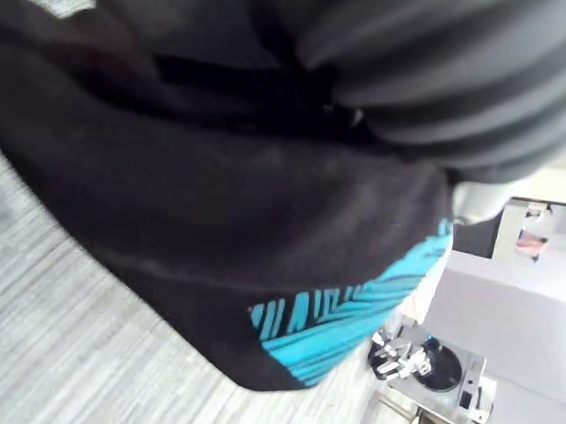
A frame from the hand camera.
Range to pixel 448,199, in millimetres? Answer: I'd estimate 63 mm.
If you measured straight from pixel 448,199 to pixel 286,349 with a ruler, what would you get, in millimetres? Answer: Somewhere around 52 mm.
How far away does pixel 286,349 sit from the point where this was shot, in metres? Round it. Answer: Close to 0.07 m.
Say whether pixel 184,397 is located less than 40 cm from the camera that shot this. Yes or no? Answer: no
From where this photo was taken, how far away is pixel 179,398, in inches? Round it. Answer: About 35 in.
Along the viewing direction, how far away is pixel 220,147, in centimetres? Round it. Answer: 5 cm, roughly.
